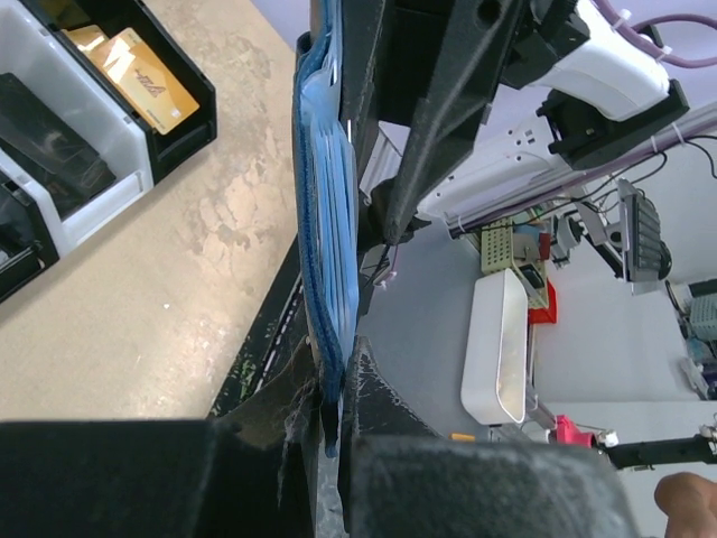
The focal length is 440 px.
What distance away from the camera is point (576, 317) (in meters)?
3.110

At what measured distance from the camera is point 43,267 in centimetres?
35.4

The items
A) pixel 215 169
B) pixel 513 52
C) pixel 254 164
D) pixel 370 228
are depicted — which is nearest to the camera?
pixel 513 52

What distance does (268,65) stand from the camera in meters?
0.701

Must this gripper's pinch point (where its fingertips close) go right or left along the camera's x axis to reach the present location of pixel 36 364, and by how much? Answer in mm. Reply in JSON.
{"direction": "left", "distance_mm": 264}

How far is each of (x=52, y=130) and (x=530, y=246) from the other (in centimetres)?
101.5

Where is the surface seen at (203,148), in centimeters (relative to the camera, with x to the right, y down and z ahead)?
(-20.5, -15.9, 55.4)

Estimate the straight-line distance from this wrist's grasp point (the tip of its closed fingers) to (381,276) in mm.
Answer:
596

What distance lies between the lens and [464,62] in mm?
147

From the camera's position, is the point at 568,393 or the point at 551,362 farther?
the point at 551,362

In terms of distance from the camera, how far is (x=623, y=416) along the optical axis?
7.882ft

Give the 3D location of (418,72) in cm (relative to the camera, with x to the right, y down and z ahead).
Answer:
(2.3, -8.6, 18.6)

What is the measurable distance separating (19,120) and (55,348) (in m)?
0.204

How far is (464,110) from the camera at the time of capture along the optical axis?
17.9cm

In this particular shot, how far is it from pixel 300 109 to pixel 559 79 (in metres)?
0.324

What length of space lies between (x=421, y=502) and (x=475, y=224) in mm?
980

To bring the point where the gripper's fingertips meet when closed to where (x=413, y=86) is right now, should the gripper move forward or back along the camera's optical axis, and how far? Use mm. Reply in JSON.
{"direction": "forward", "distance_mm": 43}

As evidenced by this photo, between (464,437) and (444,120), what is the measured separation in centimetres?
14.8

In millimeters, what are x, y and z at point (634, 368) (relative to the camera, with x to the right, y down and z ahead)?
(1632, 575, 2603)

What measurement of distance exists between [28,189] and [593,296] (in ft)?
11.132

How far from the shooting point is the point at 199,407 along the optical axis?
451 millimetres

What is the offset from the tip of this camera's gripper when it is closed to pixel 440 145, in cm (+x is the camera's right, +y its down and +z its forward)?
(4.1, -7.9, 3.8)

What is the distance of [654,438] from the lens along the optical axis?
7.291 ft

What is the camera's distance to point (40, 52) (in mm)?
372

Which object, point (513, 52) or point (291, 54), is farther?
point (291, 54)

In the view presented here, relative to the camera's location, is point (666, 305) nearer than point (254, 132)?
No

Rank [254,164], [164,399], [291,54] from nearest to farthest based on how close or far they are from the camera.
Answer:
[164,399], [254,164], [291,54]
